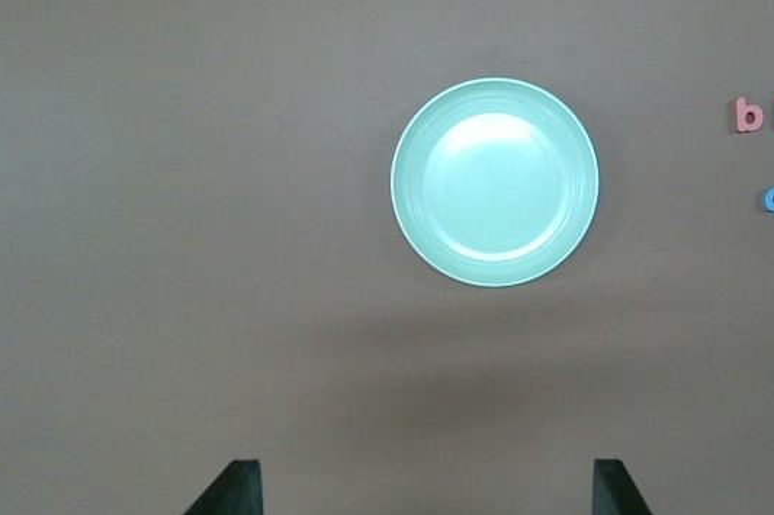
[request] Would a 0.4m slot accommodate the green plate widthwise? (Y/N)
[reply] Y.
